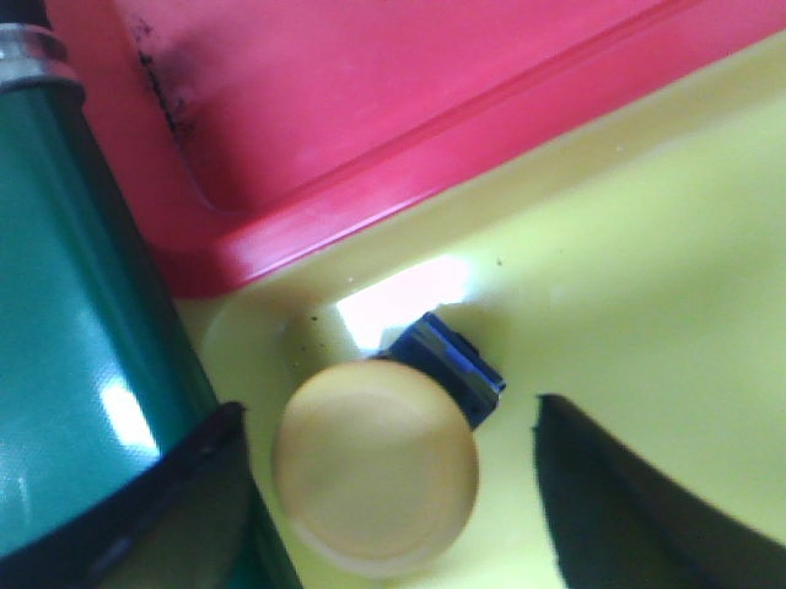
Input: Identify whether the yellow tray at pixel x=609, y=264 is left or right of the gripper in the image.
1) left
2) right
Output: 2
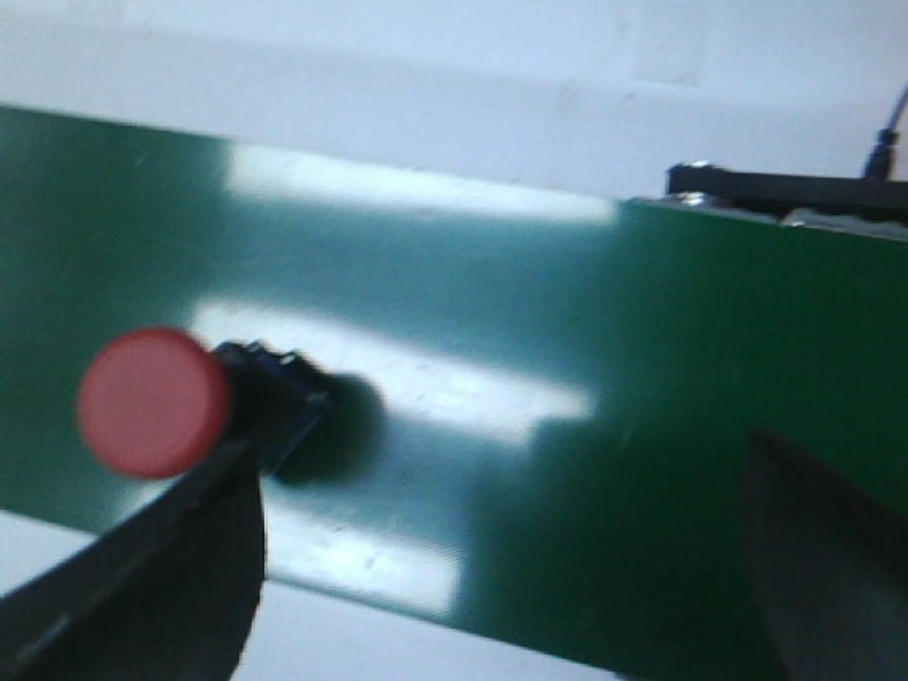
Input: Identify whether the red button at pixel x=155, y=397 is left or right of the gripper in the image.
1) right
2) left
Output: 2
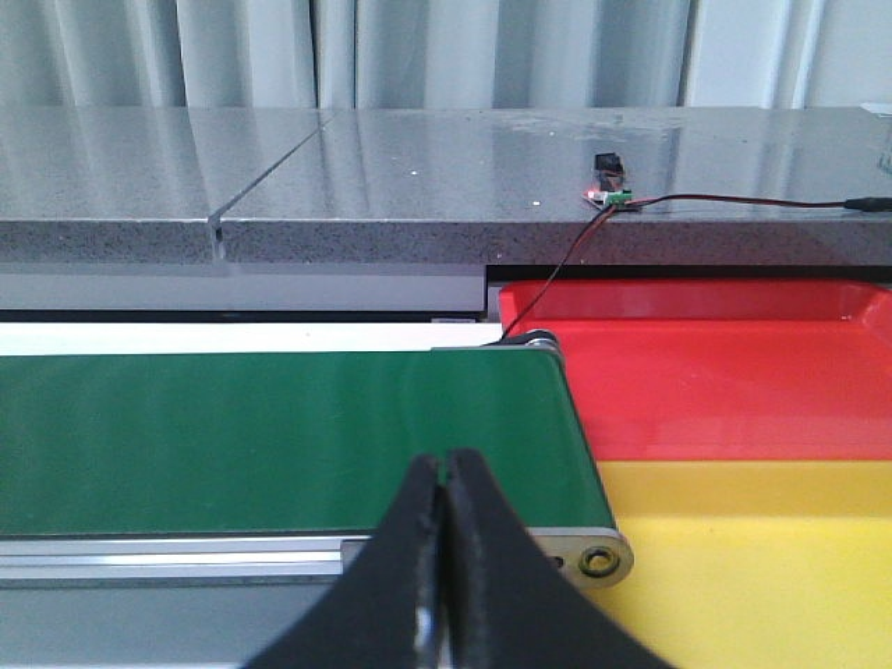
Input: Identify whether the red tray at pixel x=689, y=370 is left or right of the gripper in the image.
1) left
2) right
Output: 2
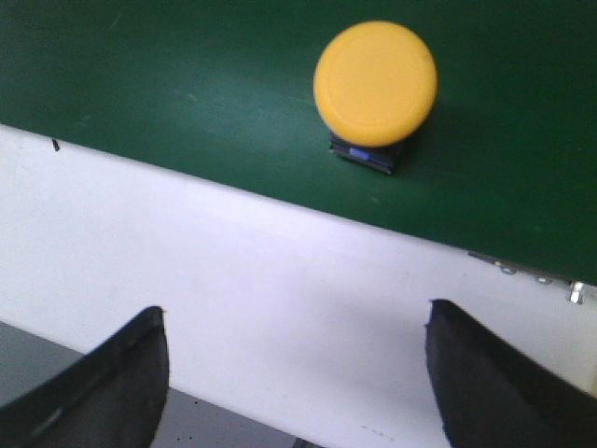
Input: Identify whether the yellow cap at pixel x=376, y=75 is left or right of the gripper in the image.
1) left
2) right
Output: 2
